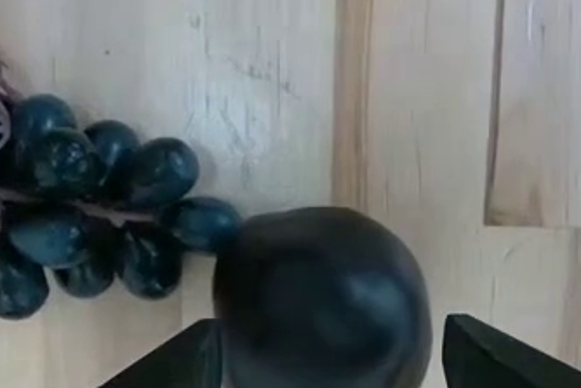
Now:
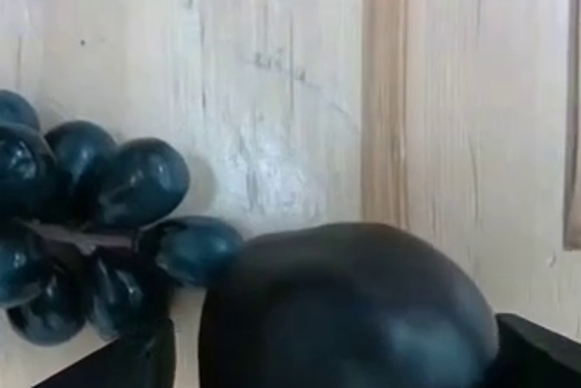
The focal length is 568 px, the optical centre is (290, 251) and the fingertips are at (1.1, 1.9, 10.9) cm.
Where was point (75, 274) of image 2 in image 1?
[108, 241]
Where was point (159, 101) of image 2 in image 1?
[170, 102]
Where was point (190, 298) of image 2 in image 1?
[199, 261]
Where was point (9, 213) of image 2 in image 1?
[62, 196]
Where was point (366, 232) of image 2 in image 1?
[336, 214]
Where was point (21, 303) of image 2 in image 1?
[72, 265]
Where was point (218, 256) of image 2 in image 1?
[220, 229]
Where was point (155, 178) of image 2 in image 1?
[174, 169]
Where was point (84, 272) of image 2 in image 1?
[116, 240]
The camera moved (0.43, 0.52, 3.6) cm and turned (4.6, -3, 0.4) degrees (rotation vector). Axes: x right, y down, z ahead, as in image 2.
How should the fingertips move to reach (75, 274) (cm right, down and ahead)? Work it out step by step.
Same point in image 1: (108, 241)
Lens distortion: small
Corrected for the turn = (108, 241) rotated by (-4.6, 3, -0.4) degrees = (140, 288)
Parallax in x = 140 - 75 = 65 px
Pixels from centre = 140 - 290 = -150 px
Depth = (focal length × move right - pixels from centre × move ahead) / parallax = (568 × 0.43 - (-150) × 3.6) / 65 = (244.24 - (-540)) / 65 = 784.24 / 65 = 12.1 cm
Right of the camera = (x - centre x) × depth / focal length = (75 - 290) × 12.1 / 568 = -4.6 cm
Down from the camera = (y - centre y) × depth / focal length = (274 - 251) × 12.1 / 568 = 0.5 cm
Offset = (right, down, depth) - fingertips = (-4.6, 0.5, 12.1) - (1.1, 1.9, 10.9) = (-5.7, -1.4, 1.2) cm
Would closing now pinch that exact spot? no
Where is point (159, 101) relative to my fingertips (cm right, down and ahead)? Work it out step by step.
Same point in image 1: (170, 102)
Lens distortion: small
Corrected for the turn = (170, 102) rotated by (-4.6, 3, -0.4) degrees = (202, 152)
Parallax in y = 152 - 101 = 51 px
Pixels from centre = 152 - 251 = -99 px
Depth = (focal length × move down - pixels from centre × move ahead) / parallax = (568 × 0.52 - (-99) × 3.6) / 51 = (295.36 - (-356.4)) / 51 = 651.76 / 51 = 12.8 cm
Right of the camera = (x - centre x) × depth / focal length = (159 - 290) × 12.8 / 568 = -3.0 cm
Down from the camera = (y - centre y) × depth / focal length = (101 - 251) × 12.8 / 568 = -3.4 cm
Offset = (right, down, depth) - fingertips = (-3.0, -3.4, 12.8) - (1.1, 1.9, 10.9) = (-4.1, -5.3, 1.9) cm
Would closing now pinch that exact spot? no
